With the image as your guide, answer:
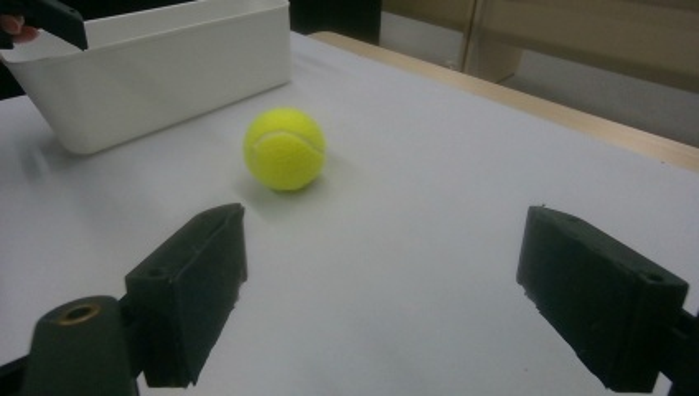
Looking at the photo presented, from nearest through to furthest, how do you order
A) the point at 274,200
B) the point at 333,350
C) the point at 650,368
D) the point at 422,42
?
the point at 650,368
the point at 333,350
the point at 274,200
the point at 422,42

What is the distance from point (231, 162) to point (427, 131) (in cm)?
20.5

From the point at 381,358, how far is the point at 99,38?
423 mm

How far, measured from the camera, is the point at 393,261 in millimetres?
252

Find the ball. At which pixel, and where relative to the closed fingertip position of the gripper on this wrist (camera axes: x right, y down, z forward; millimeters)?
(284, 149), offset (-57, -43, 155)

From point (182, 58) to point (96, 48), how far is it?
2.92 inches

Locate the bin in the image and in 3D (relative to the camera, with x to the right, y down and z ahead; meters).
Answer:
(165, 75), at (-0.184, -0.123, 0.358)

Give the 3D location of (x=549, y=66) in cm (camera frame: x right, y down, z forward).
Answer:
(130.1, -84.8, 230.7)

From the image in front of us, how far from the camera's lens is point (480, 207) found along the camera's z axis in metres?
0.29

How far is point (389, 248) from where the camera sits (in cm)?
26.1

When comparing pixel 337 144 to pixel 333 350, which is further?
pixel 337 144

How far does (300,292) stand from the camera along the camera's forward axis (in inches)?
9.16

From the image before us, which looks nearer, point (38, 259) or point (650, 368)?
point (650, 368)

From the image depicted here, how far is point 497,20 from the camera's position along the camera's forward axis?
5.364 feet

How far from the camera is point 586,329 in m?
0.07

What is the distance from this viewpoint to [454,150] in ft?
1.17

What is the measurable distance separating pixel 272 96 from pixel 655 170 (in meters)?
0.41

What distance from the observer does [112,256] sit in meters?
0.26

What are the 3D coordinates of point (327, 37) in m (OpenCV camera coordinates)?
(-0.043, -0.316, 0.703)
